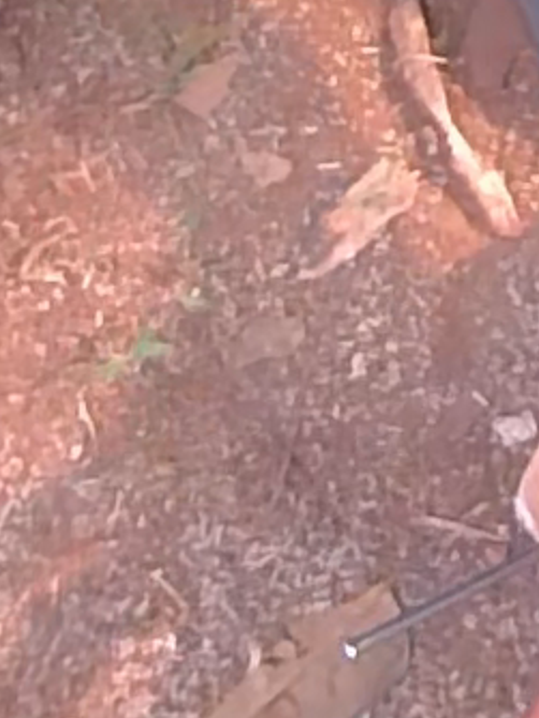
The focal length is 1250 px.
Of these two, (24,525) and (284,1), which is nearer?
(24,525)

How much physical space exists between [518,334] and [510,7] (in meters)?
0.134

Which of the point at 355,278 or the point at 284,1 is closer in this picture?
the point at 355,278

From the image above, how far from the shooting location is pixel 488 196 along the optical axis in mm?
422

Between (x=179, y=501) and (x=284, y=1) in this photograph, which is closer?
(x=179, y=501)

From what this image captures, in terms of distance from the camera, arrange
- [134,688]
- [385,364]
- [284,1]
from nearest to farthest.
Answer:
[134,688] → [385,364] → [284,1]

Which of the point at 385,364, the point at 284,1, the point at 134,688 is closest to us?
the point at 134,688

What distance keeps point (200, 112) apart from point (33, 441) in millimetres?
135

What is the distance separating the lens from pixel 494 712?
1.173ft

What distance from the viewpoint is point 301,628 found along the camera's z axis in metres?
0.369

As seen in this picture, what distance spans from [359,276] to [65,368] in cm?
10.2

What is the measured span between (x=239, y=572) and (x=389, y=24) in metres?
0.212

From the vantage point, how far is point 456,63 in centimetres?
45.5

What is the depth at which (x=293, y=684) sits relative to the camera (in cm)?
36.0

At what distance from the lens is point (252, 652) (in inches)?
14.47

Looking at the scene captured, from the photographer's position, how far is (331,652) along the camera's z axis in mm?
363

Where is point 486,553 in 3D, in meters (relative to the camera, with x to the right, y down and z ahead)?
(0.066, 0.059, 0.379)

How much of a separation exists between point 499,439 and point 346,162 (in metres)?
0.115

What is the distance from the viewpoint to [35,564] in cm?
38.5

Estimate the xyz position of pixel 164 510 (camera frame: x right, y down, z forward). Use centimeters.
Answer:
(-3.2, 4.6, 38.7)

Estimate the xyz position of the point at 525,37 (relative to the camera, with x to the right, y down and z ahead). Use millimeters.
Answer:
(95, -119, 457)

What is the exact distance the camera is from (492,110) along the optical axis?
44.6 cm

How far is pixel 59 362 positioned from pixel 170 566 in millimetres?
81
